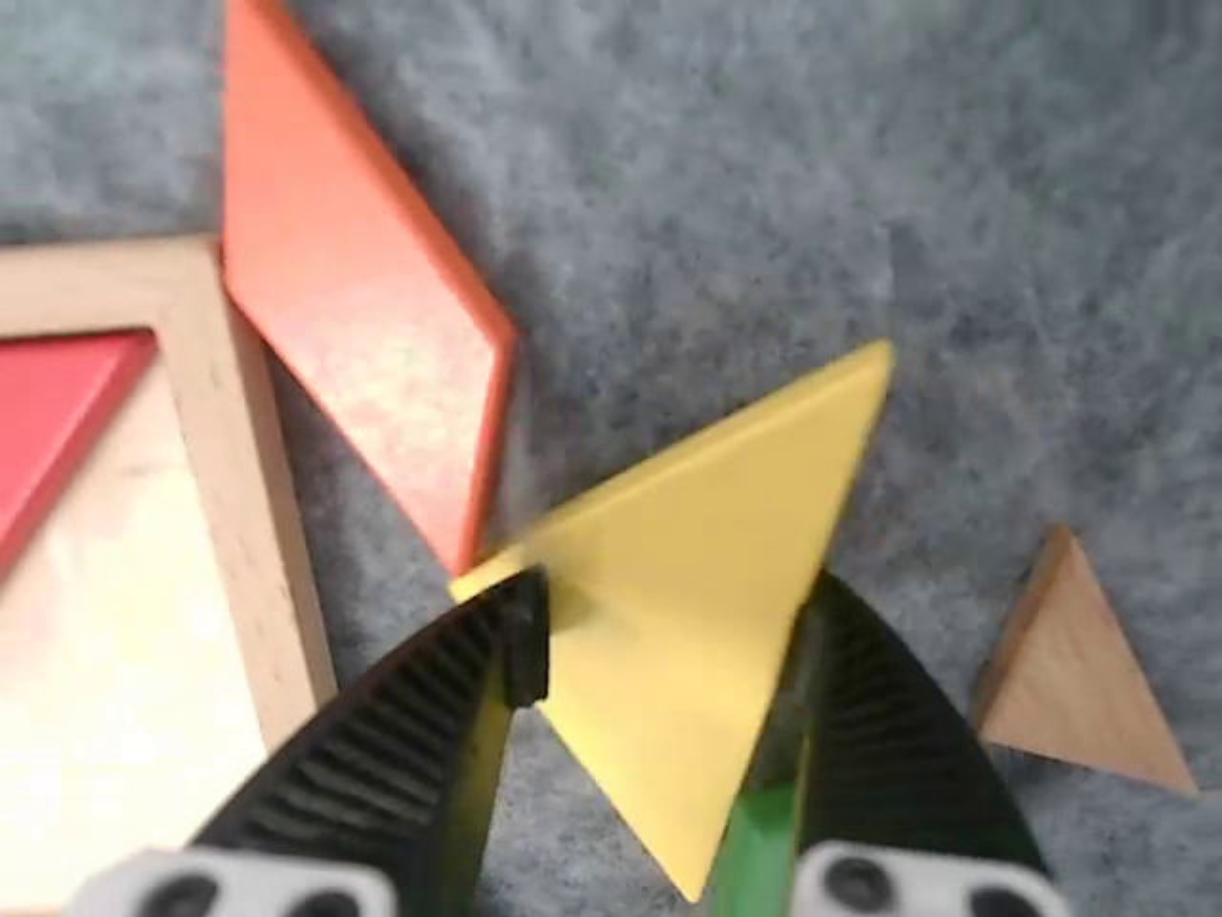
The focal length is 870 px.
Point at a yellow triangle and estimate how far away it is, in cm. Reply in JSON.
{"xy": [690, 574], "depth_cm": 11.6}
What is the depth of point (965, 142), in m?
0.104
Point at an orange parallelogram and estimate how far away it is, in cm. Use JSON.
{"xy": [363, 327], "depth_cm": 10.6}
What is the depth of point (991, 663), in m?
0.132
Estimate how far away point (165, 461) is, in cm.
11.9
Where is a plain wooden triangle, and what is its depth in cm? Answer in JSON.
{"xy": [1070, 679], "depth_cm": 12.8}
